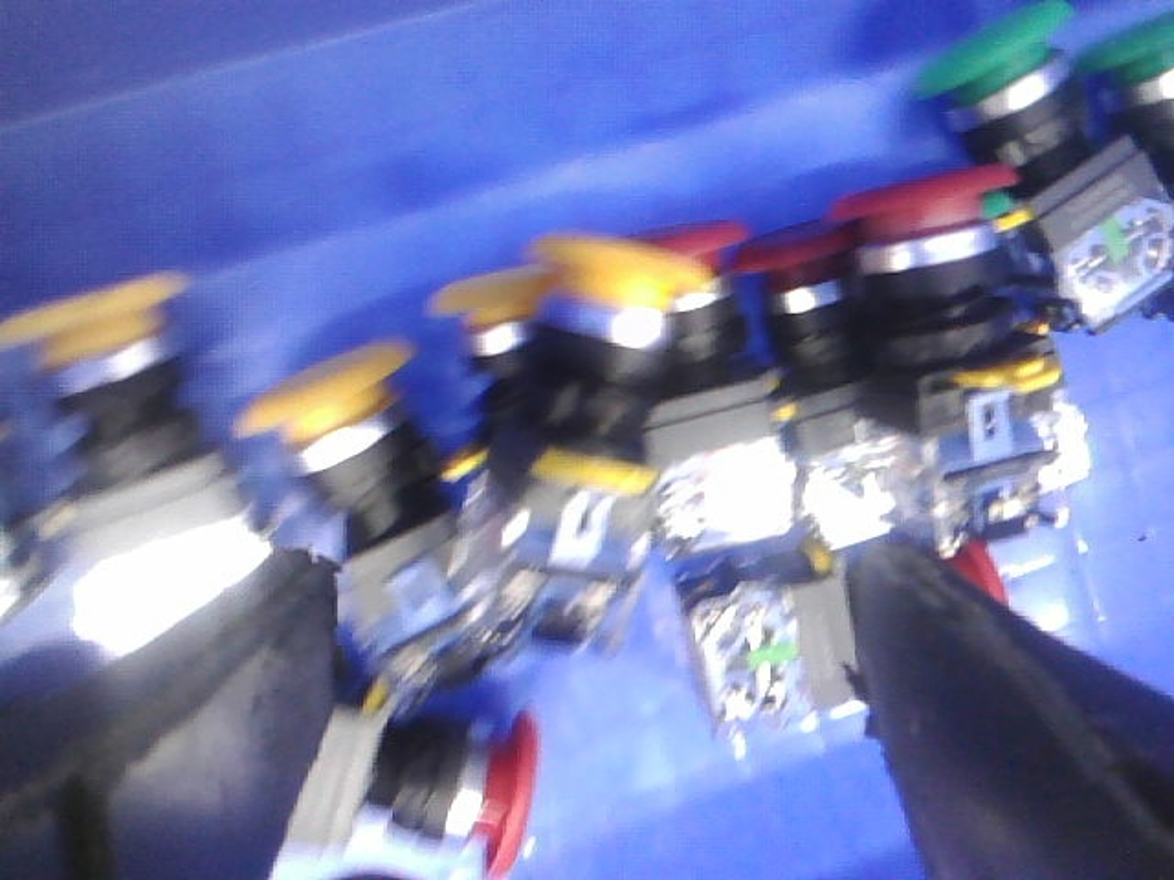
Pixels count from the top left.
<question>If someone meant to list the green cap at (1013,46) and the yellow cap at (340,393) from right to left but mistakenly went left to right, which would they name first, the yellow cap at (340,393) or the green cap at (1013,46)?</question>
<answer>The yellow cap</answer>
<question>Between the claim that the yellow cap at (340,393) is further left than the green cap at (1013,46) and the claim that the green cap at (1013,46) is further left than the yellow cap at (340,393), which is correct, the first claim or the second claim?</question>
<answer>The first claim</answer>
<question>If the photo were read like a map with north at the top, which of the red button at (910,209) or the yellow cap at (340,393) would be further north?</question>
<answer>The red button</answer>
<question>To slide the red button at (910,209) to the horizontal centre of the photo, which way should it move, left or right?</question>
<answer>Left</answer>
